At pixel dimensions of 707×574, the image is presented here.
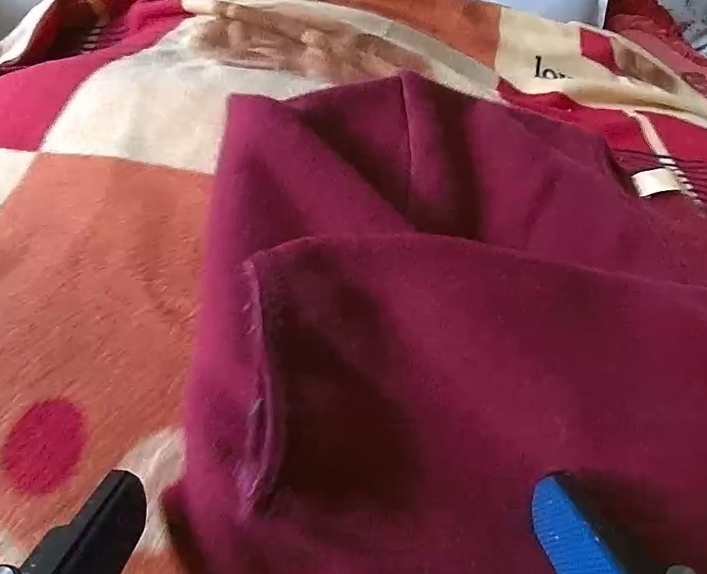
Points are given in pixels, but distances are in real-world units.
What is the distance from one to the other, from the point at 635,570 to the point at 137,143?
22.5cm

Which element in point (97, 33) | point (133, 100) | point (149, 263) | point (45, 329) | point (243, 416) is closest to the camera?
point (243, 416)

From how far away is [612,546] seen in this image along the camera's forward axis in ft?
0.24

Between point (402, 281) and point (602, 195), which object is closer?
point (402, 281)

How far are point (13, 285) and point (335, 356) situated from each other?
0.13 m

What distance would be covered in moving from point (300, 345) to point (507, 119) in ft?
0.47

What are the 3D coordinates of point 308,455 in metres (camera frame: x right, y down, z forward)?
(-0.010, 0.037, 0.100)

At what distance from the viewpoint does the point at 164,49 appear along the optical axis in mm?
260

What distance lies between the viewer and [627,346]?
0.13 metres

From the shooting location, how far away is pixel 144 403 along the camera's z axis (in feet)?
0.44

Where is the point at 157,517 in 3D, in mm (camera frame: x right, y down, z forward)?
(-55, 63, 114)

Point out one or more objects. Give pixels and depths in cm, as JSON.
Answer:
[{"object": "maroon garment", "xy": [499, 358], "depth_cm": 12.4}]

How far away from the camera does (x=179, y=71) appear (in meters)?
0.22

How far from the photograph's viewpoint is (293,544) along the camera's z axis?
0.09 m

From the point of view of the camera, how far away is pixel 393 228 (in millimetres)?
139

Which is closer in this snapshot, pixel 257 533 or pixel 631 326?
pixel 257 533

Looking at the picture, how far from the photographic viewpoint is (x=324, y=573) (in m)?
0.09

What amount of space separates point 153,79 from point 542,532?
24.6cm
